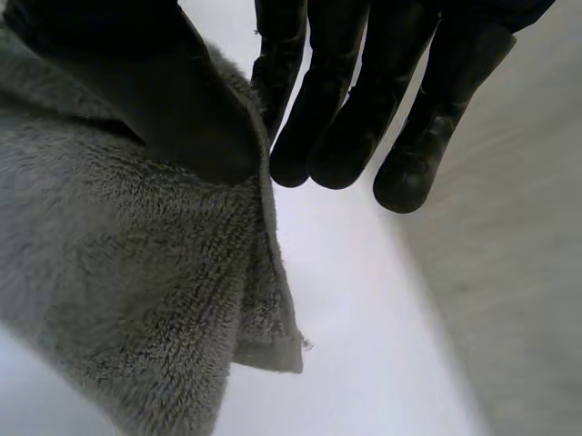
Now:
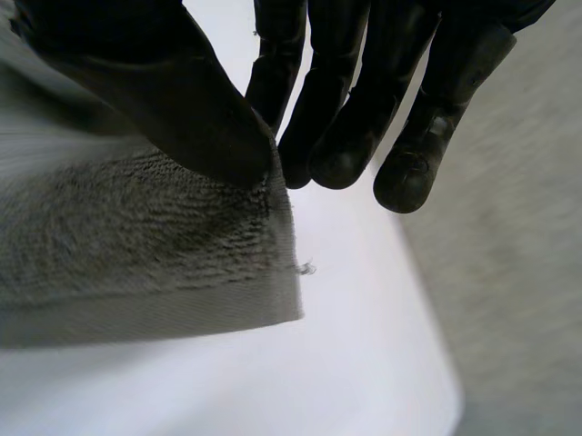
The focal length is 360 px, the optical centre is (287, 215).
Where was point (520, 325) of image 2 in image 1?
out of view
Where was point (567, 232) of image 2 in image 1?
out of view
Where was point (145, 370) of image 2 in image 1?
out of view
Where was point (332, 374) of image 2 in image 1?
out of view
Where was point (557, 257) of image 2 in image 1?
out of view
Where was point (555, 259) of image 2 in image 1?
out of view
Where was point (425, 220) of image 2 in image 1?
[489, 336]
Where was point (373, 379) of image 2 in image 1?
out of view
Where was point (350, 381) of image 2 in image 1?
out of view
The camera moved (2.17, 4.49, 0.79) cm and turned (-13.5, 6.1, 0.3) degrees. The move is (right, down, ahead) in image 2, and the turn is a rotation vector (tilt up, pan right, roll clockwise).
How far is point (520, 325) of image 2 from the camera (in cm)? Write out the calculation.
Same point in image 1: out of view, so can't triangulate
Depth by eye ≈ 57.9 cm
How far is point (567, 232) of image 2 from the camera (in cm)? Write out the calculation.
Same point in image 1: out of view, so can't triangulate
Depth by eye ≈ 52.4 cm
